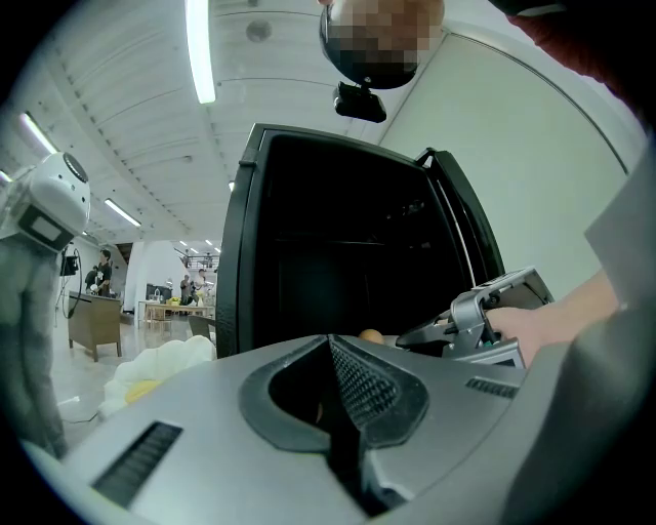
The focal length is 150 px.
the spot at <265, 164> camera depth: 19 cm
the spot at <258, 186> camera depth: 18 cm
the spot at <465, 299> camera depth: 14 cm
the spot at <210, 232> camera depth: 488 cm
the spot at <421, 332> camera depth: 18 cm
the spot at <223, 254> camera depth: 15 cm
